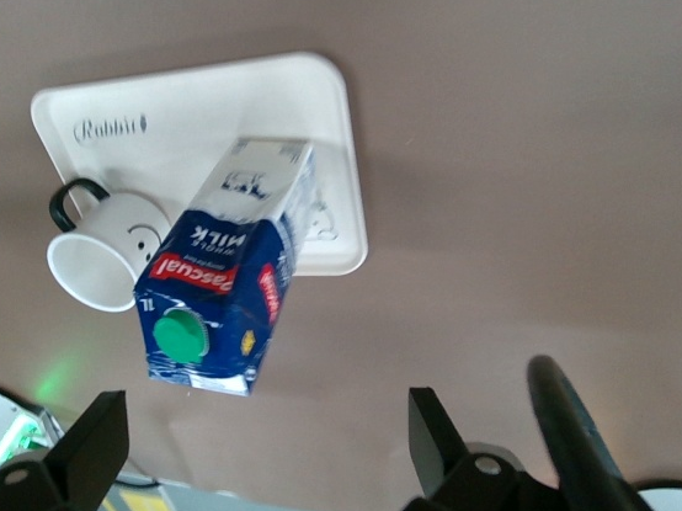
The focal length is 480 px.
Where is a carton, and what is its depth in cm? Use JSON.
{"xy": [211, 291], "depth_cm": 27.9}
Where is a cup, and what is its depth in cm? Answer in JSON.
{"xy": [84, 251], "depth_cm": 47.6}
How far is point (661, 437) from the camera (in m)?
0.53
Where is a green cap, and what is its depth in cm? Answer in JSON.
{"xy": [180, 334], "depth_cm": 27.9}
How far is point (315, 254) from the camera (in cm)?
48.4
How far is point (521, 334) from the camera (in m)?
0.49
